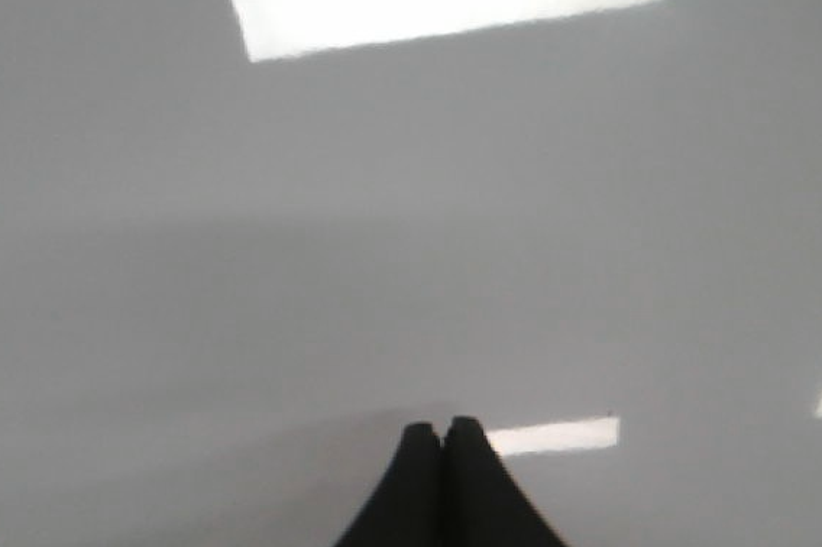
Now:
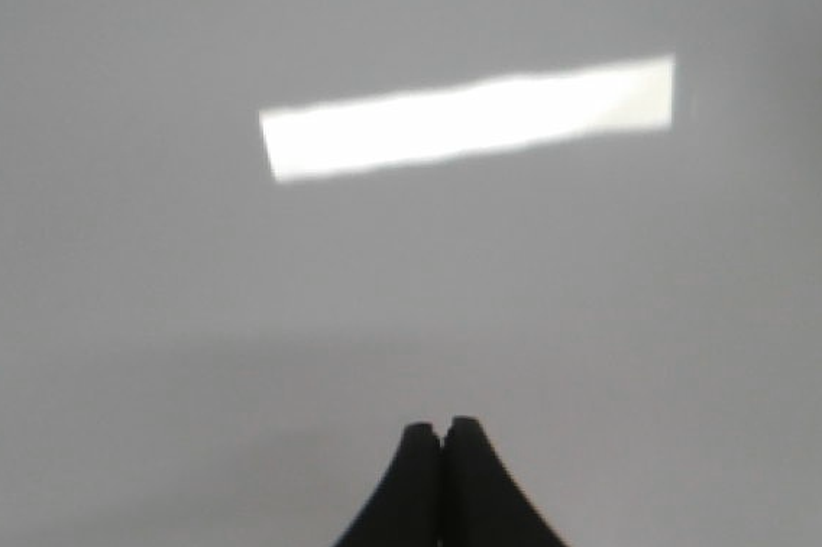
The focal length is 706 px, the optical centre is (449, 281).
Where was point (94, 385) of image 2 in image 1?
[20, 209]
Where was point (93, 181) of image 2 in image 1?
out of view
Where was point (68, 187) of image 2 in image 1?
out of view
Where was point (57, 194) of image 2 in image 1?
out of view
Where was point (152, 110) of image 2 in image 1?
out of view
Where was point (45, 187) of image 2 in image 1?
out of view
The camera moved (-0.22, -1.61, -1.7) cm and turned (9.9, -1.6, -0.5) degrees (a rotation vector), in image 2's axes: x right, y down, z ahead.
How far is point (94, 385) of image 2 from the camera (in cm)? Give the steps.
In image 1: (20, 209)
Lens distortion: small
With the camera's turn undone = (20, 209) rotated by (-9.9, 1.6, 0.5) degrees = (48, 328)
Disparity in y = 328 - 385 = -57 px
Pixels from centre = 328 - 281 = 47 px
Depth = (focal length * move down - pixels from centre * move ahead) / disparity = (706 * (-1.61) - 47 * (-1.7)) / (-57) = (-1136.66 - (-79.9)) / (-57) = -1056.76 / (-57) = 18.5 cm
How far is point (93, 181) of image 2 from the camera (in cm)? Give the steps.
In image 1: out of view, so can't triangulate
Estimated depth ~ 19.4 cm
